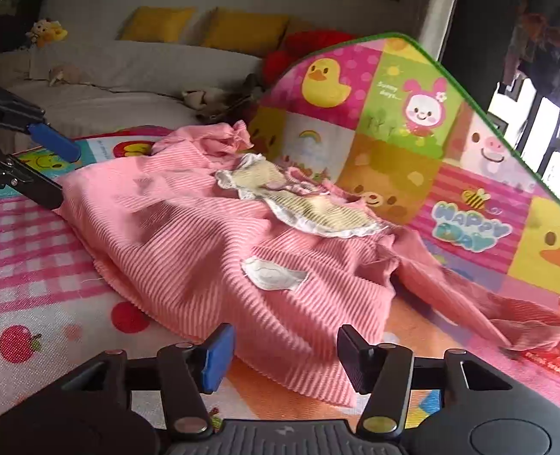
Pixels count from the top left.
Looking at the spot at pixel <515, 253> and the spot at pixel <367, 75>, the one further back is the spot at pixel <367, 75>.
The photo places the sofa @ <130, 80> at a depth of 1418 millimetres.
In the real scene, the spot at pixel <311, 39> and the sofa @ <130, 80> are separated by 940 millimetres, point to point.
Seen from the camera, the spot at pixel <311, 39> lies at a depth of 1125 millimetres.
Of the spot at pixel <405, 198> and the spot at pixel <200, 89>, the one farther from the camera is the spot at pixel <200, 89>.
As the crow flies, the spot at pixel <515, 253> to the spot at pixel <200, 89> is 1281 millimetres.
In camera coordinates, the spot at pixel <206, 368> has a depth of 92 millimetres.
